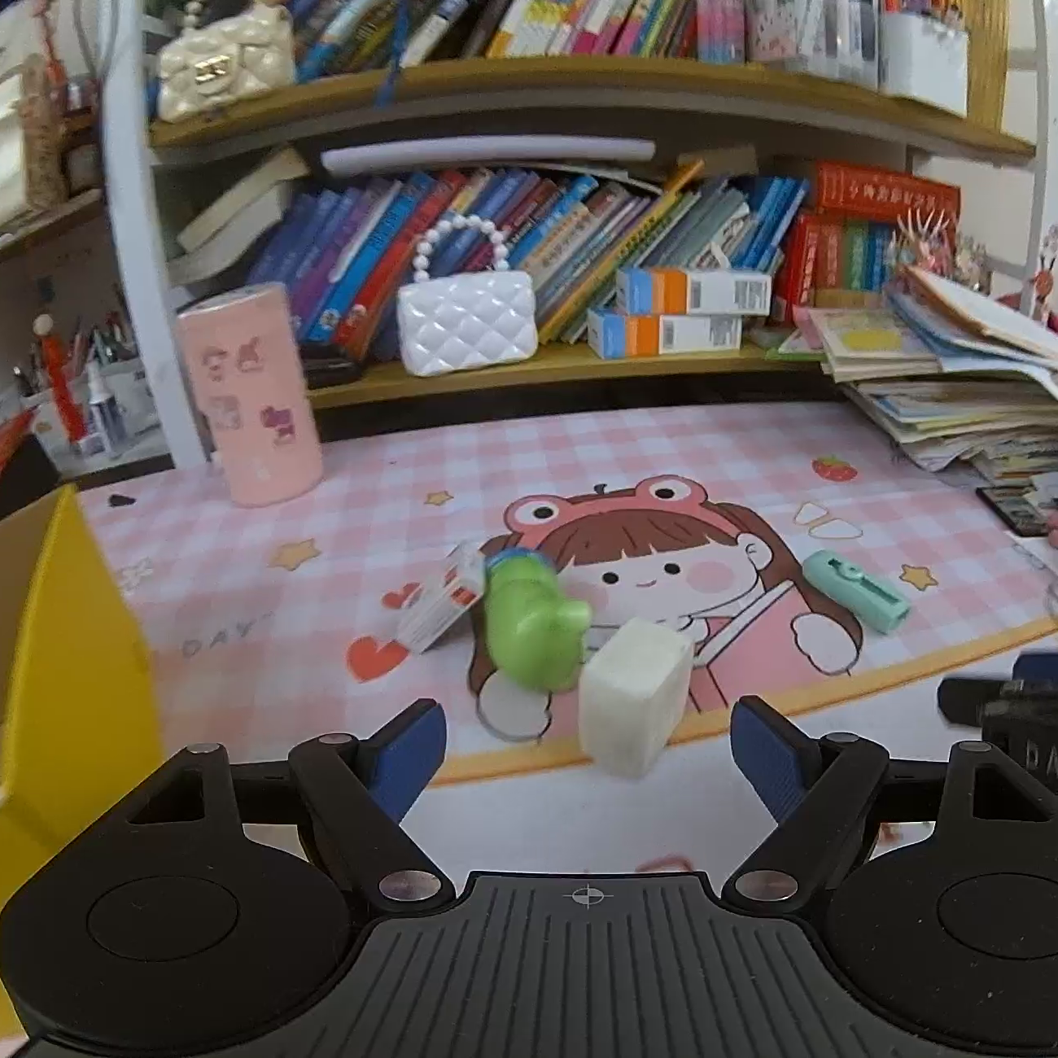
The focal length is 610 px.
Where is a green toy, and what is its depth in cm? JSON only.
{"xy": [535, 631], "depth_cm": 25.4}
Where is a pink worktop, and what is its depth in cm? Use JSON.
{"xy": [344, 505], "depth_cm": 41.9}
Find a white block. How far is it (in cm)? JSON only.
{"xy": [633, 701], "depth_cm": 21.3}
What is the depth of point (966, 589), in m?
0.33
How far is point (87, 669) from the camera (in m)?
0.18
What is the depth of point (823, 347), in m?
0.46
